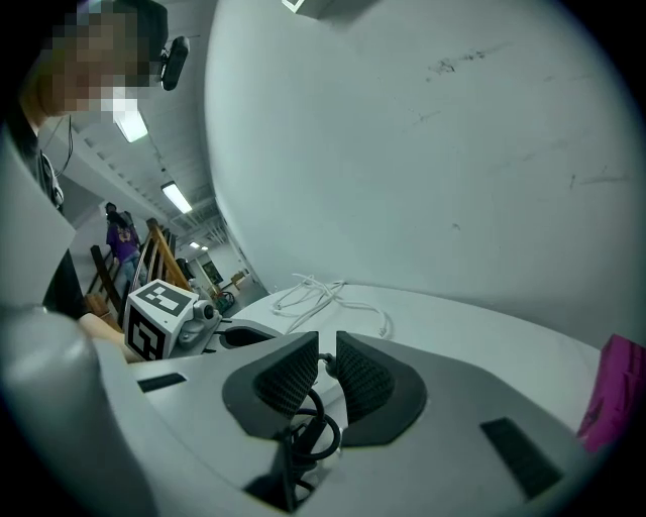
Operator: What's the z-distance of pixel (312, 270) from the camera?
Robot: Looks like 0.621 m.
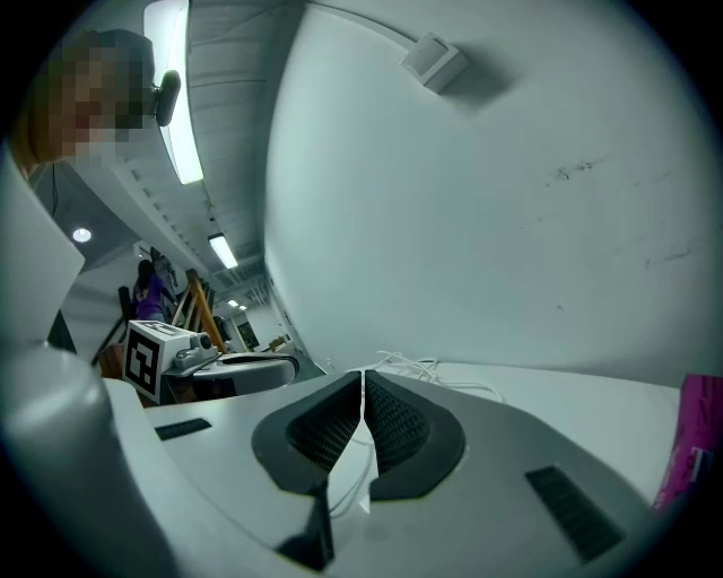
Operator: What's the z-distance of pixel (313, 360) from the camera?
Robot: Looks like 2.593 m.
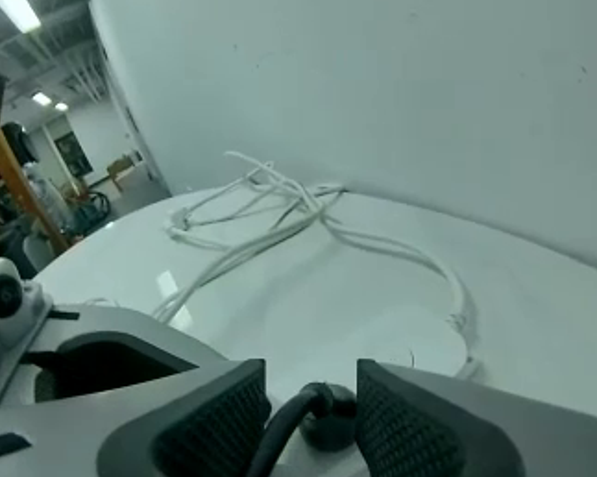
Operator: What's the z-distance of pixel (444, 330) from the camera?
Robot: Looks like 0.157 m.
